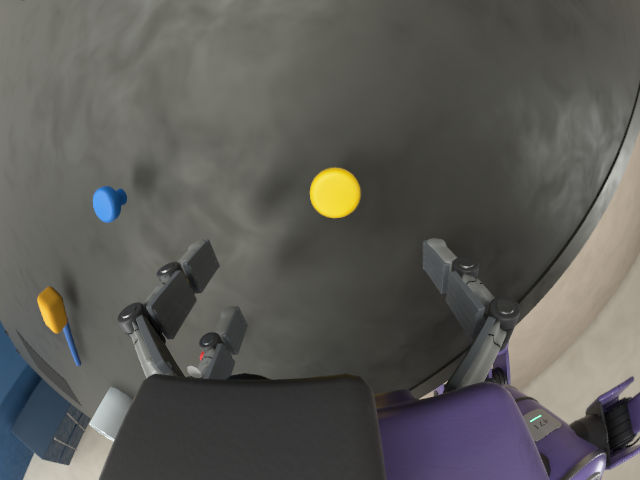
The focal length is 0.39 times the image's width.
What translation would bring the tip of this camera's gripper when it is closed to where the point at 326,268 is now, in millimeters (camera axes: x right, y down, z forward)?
(4, 4, 60)

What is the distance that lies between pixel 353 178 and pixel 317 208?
27mm

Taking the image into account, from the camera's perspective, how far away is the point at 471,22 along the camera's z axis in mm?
115

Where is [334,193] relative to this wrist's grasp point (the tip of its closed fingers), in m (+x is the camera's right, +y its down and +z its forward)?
(0.006, -0.047, -0.014)

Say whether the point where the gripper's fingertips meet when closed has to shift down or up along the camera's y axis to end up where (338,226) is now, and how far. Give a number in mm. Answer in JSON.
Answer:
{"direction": "up", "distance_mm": 31}

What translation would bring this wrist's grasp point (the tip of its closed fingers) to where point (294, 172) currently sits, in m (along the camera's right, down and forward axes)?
(-0.021, -0.070, 0.024)

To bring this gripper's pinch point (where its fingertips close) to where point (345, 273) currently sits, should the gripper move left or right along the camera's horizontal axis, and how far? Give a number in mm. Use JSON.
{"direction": "right", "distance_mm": 21}

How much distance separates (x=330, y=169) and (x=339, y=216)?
2.8 centimetres

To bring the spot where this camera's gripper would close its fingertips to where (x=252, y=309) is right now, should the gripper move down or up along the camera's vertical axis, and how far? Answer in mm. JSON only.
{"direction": "down", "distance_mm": 50}

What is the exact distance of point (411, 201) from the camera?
0.608ft

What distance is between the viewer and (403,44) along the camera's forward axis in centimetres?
13.2

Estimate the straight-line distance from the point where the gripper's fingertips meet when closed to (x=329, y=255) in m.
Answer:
0.06

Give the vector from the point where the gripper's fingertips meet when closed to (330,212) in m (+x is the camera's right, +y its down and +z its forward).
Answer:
(0.004, -0.036, -0.009)

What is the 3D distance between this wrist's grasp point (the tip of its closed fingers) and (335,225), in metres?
0.05

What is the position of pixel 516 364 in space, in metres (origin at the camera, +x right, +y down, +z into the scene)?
(2.151, 1.363, 1.850)

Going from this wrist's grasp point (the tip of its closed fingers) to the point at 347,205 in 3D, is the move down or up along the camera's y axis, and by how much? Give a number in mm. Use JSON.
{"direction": "up", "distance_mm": 40}

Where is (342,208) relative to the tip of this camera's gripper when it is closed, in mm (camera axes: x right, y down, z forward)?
(11, -39, -10)

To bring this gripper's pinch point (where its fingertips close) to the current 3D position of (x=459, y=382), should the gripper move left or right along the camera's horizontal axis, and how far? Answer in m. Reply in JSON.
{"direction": "right", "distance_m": 0.042}

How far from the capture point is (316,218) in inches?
7.60

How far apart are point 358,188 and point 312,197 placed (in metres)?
0.03
